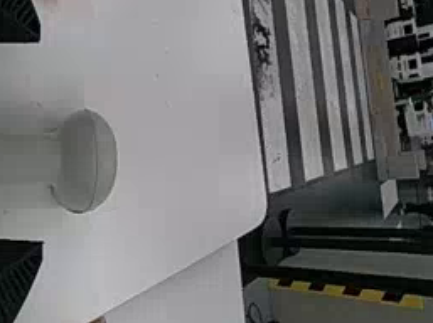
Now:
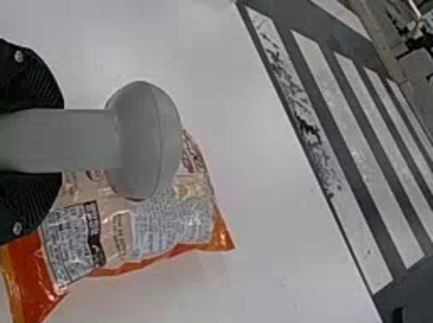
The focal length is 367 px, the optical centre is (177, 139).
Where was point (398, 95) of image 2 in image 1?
[354, 31]
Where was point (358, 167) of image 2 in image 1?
[294, 82]
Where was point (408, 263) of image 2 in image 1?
[308, 176]
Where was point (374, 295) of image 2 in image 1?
[271, 193]
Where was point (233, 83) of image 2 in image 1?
out of view
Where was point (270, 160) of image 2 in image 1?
out of view
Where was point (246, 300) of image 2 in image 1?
[110, 63]
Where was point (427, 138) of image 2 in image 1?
[363, 79]
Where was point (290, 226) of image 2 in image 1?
[194, 29]
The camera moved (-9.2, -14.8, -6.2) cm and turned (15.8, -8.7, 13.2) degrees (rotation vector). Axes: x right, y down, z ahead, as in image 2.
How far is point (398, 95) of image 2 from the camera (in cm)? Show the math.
Match in image 1: (354, 31)
Lens distortion: small
Without the rotation = (354, 31) rotated by (-15.8, 8.7, -13.2) degrees = (396, 86)
Parallax in y = 86 − 95 = -9 px, too small to triangulate
Depth ≈ 541.1 cm
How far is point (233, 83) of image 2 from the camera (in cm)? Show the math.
Match in image 1: out of view, so can't triangulate
Depth ≈ 62.6 cm
